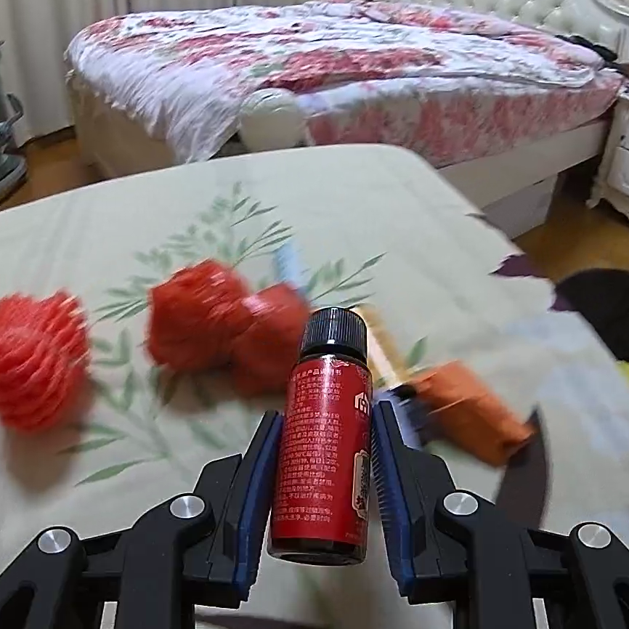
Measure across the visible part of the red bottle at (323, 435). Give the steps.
Actual span ≈ 2.1 cm
Opposite edges: (283, 432), (369, 440)
Span in pixels = √((369 - 283)² + (440 - 432)²) = 86 px
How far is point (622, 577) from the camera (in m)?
0.05
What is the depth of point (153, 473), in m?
0.16
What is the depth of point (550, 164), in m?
1.28
